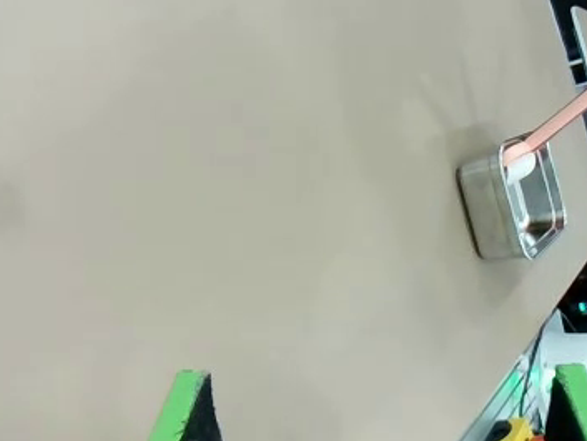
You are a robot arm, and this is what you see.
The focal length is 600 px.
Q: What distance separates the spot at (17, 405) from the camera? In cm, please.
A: 24.6 cm
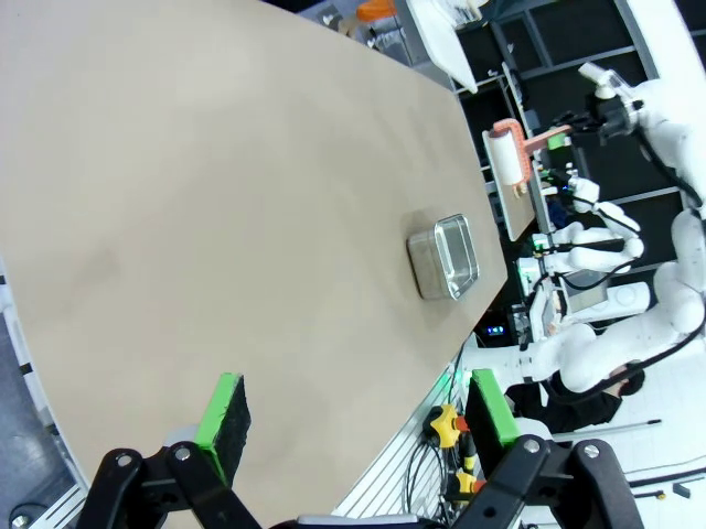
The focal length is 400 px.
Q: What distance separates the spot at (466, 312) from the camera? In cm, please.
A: 79.8 cm
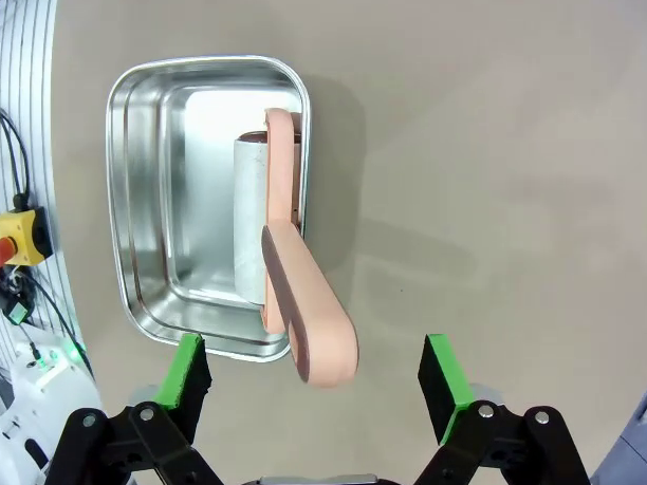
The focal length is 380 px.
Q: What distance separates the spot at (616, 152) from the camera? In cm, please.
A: 21.3 cm
